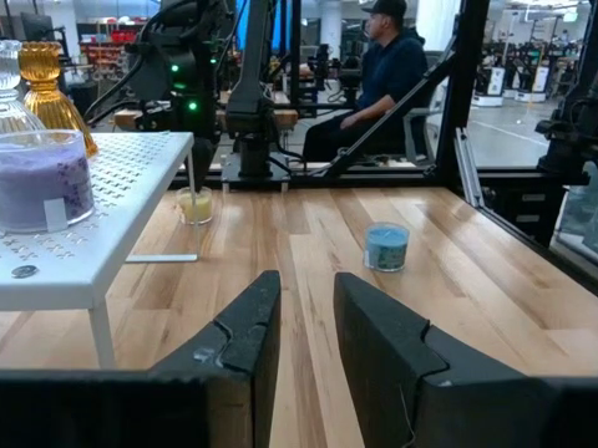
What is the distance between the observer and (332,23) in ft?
10.31

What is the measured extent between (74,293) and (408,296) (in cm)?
35.9

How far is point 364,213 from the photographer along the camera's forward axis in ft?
2.18

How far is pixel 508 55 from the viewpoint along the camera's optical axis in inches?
134.59

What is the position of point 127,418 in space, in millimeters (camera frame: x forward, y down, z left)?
(34, 17, 15)

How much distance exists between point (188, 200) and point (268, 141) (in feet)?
0.71

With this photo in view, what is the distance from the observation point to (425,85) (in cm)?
72.4

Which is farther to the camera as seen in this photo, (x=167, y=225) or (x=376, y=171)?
(x=376, y=171)

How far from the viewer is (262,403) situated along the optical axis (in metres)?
0.07

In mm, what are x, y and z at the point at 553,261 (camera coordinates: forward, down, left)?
(535, 49, -325)

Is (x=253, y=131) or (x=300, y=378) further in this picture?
(x=253, y=131)

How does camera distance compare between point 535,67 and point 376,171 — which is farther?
point 535,67

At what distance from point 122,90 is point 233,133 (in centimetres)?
23.2

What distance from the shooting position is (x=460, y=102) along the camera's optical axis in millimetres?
721

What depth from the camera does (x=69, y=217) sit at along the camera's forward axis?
202 mm

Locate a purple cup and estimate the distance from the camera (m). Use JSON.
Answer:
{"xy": [35, 181], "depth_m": 0.185}

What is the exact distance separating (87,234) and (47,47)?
0.20m

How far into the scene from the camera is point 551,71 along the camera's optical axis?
11.237ft
